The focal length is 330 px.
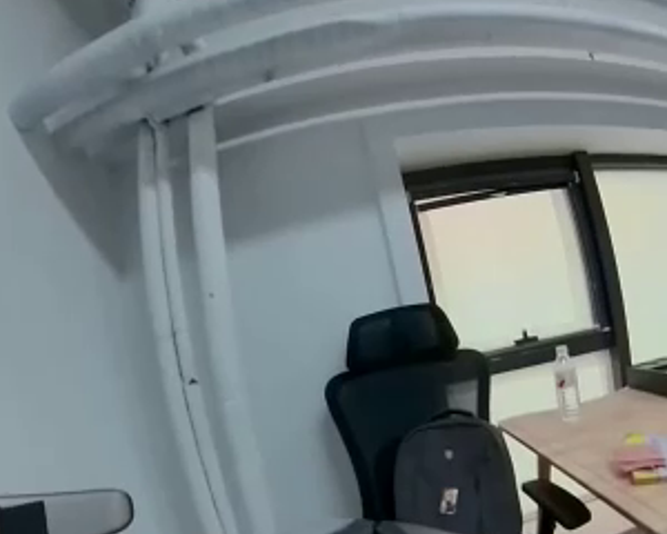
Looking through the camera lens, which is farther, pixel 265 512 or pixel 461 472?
pixel 265 512

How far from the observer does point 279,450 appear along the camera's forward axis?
3.441ft

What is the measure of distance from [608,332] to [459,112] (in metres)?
1.17

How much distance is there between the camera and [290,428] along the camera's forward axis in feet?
3.48

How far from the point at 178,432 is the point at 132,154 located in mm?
1089

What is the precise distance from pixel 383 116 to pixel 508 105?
19.32 inches

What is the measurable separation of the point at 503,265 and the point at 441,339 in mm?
645

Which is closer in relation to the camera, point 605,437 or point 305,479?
point 605,437

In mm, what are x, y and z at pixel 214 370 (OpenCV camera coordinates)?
(-348, 283, 916)

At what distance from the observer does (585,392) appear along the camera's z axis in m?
1.23

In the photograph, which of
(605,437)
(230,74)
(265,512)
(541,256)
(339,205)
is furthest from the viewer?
(541,256)

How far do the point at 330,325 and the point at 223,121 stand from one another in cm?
90.3

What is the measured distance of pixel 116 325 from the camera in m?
1.14

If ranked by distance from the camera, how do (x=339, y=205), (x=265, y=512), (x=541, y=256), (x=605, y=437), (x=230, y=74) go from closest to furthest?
1. (x=605, y=437)
2. (x=265, y=512)
3. (x=230, y=74)
4. (x=339, y=205)
5. (x=541, y=256)

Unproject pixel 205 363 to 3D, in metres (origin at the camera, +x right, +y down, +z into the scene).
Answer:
(-0.387, 0.273, 0.951)

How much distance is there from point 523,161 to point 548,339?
32.83 inches

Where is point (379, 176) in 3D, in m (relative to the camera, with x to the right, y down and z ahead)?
(0.156, -0.321, 1.204)

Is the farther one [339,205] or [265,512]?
[339,205]

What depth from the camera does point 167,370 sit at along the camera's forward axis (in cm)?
93.6

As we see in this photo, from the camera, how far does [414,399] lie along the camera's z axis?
94.2 cm

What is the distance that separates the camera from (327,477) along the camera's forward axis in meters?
1.01

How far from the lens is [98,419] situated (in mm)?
919

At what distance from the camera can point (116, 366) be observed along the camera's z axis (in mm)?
1081
